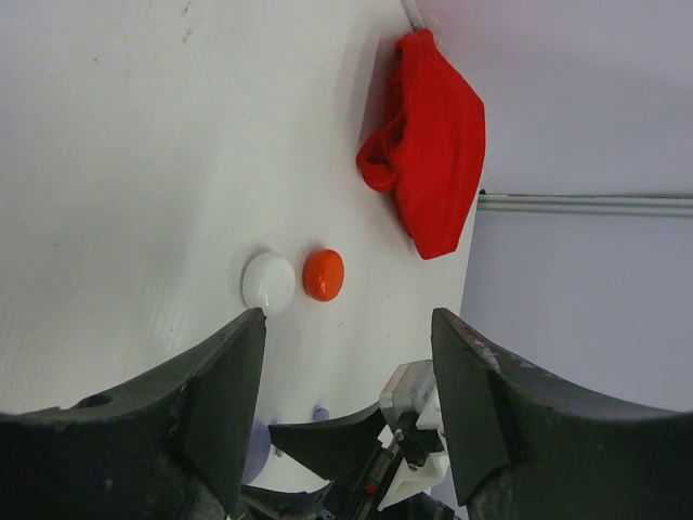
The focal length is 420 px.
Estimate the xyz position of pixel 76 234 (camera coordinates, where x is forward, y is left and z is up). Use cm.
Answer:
(20.7, 13.7, 1.2)

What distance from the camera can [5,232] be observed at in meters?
0.18

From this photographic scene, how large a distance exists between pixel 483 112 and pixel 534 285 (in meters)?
0.49

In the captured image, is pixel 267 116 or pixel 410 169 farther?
pixel 410 169

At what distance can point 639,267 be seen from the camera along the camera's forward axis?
829 millimetres

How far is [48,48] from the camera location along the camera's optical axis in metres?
0.19

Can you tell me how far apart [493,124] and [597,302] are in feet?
1.40

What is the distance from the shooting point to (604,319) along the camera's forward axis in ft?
2.73

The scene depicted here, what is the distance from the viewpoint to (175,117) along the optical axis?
25.0 cm

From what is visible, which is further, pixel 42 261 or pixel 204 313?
pixel 204 313

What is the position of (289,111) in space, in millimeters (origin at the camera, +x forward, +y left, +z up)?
(343, 52, 121)

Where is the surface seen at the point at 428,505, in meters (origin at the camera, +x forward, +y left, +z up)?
(0.262, -0.047, -0.154)

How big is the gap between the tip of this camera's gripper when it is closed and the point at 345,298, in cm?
30.8

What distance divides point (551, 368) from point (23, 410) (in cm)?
87.5

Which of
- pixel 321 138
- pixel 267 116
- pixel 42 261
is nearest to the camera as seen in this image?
pixel 42 261

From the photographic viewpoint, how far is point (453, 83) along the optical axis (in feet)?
1.58

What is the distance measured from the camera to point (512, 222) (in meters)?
0.96

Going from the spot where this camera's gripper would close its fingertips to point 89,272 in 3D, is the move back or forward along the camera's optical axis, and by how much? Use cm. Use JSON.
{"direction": "forward", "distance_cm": 6.4}

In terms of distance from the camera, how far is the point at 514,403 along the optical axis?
74 millimetres

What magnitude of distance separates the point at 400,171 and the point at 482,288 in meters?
0.60

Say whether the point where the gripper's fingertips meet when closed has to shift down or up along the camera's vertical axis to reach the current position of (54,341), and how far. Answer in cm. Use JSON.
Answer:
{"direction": "down", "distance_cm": 2.1}

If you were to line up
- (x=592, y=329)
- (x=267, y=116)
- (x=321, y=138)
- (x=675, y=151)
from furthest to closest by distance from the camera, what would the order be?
(x=592, y=329)
(x=675, y=151)
(x=321, y=138)
(x=267, y=116)

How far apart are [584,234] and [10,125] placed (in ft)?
3.13

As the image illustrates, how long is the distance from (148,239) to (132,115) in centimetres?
6.9

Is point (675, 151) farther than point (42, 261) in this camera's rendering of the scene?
Yes

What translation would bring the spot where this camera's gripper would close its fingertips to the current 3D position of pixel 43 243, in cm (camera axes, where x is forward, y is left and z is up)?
(4.5, 14.2, 2.7)

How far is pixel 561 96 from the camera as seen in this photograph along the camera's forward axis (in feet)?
2.01
